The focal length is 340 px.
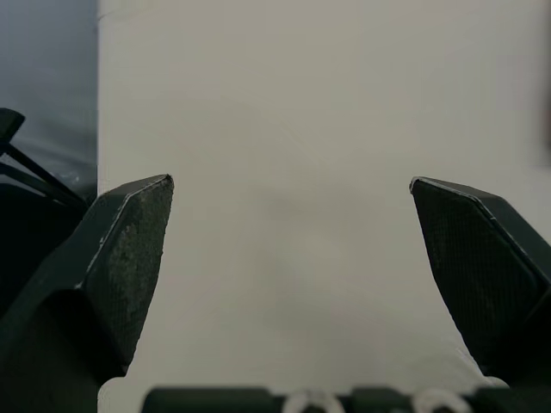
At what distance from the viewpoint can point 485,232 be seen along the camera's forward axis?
6.7 centimetres

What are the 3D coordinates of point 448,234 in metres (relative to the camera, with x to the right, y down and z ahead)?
(0.040, 0.006, 0.080)

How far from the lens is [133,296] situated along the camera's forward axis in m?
0.070

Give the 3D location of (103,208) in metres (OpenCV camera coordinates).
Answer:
(-0.033, 0.000, 0.067)

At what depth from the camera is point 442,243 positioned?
0.269 ft

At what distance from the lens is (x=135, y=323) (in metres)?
0.071

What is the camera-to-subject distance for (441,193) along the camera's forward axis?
0.274ft

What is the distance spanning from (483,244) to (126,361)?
74mm

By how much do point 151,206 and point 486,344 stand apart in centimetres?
7.7

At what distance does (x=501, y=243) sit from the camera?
63 mm

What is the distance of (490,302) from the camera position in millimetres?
66

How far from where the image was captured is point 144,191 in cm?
7.7

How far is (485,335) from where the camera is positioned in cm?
6.7

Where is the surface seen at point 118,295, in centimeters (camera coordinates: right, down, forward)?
(-2.9, 1.6, 6.3)

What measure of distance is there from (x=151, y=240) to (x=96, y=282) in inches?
0.92

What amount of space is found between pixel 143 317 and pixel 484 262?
0.234ft
